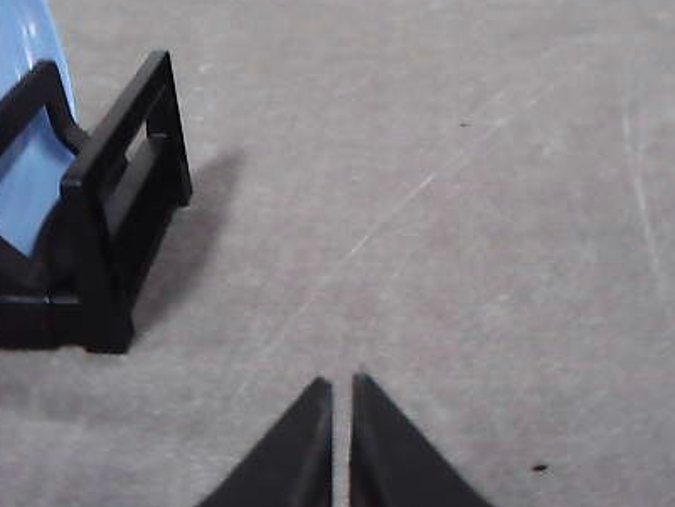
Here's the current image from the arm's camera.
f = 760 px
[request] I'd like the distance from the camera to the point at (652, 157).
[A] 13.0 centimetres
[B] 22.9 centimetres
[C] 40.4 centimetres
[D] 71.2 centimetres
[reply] [C]
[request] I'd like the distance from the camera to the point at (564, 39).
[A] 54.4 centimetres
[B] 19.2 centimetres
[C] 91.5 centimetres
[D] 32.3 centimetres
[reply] [A]
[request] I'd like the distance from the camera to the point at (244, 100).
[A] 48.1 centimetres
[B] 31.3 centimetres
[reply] [A]
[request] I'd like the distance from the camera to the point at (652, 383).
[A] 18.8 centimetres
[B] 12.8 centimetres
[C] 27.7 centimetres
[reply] [C]
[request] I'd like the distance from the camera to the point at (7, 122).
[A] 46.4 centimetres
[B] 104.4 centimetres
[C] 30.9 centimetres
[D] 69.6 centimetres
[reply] [C]
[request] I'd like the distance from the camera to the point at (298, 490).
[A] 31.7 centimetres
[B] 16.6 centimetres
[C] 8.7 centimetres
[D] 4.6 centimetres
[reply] [C]
